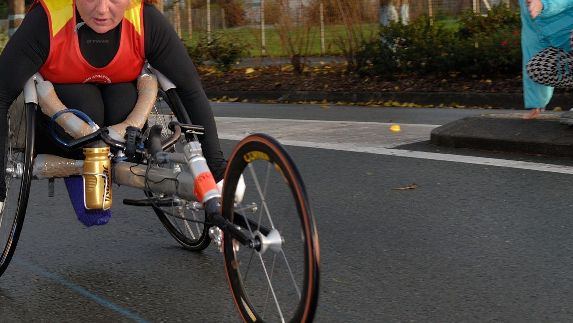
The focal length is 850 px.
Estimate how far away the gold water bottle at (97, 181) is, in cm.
396.5
